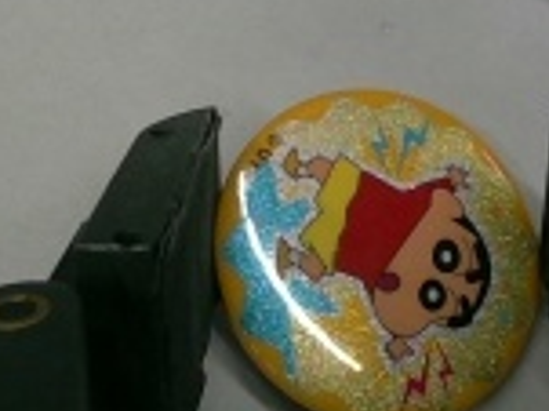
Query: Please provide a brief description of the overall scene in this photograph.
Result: A glossy, round object bearing a glittery cartoon illustration rests on a plain, pale surface. A dark, angular part, probably belonging to the gripper, extends into view on the left, and a small dark edge is visible at the far right. The image is somewhat blurry.
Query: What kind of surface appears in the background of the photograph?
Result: A plain, light grey surface
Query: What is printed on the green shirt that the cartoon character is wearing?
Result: The character's shirt is red rather than green, and no print is visible on it.
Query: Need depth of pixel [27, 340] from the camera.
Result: 0.061 meters
